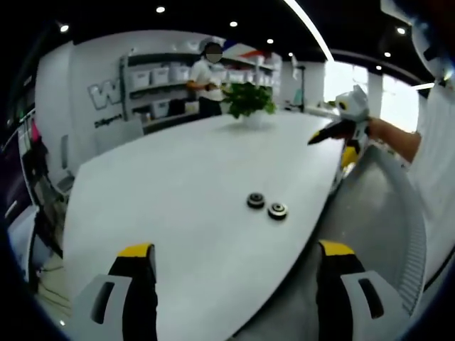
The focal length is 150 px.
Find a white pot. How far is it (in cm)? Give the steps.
Pixel: (253, 121)
Edges: (242, 120), (262, 120)
Size in pixels = 262 - 242 = 20 px
True size ≈ 13.3 cm
Distance from the camera = focal length × true size / size in pixels = 150 × 13.3 / 20 = 99.8 cm
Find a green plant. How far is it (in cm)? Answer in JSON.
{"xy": [247, 99], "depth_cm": 84.0}
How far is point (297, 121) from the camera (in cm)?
125.0
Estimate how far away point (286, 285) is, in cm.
19.3
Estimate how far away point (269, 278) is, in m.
0.198
